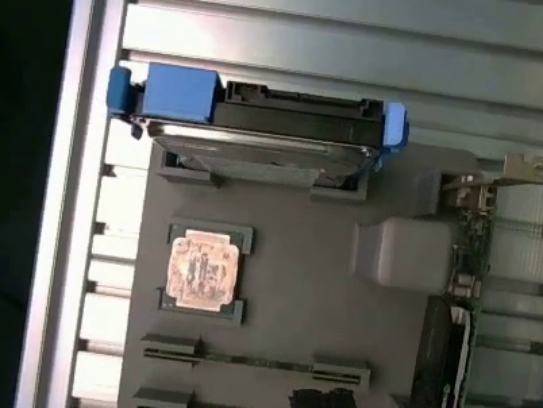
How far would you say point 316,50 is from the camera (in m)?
0.366

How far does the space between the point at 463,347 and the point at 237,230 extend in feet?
0.499

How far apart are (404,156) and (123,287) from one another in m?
0.208

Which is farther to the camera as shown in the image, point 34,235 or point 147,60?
point 34,235

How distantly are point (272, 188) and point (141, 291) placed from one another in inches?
4.31

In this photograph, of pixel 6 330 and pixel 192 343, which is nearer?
pixel 192 343

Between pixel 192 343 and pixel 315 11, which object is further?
pixel 315 11

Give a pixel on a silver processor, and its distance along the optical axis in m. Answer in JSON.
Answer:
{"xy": [204, 269], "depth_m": 0.336}

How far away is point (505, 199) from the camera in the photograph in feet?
1.168

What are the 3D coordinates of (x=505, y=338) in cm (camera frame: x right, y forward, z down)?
(15.9, 35.0, 9.1)

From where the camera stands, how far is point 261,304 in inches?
13.64

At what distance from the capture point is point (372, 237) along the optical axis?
298mm

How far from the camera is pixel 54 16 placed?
1.245 meters

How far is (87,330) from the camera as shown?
35.8 cm

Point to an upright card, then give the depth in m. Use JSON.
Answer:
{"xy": [449, 349], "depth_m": 0.272}

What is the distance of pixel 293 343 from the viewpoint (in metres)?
0.344

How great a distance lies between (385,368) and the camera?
342 mm

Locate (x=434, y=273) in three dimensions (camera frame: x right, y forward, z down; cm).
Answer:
(6.6, 21.2, 2.8)

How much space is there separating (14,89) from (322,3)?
3.515ft
